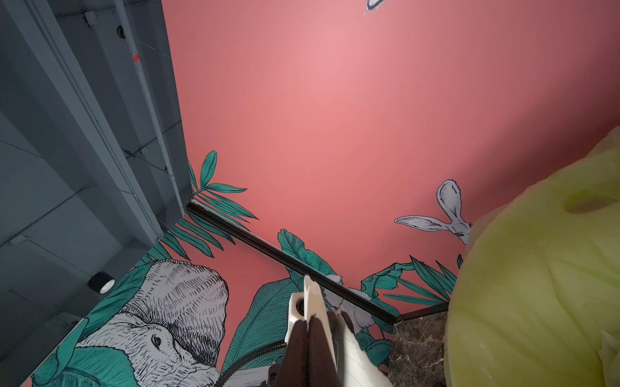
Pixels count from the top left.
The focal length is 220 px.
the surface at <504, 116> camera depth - 32 cm.
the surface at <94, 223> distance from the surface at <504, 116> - 358 cm.
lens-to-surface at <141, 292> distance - 70 cm.
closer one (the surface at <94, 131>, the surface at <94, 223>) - The surface at <94, 131>.
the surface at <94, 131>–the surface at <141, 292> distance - 187 cm.
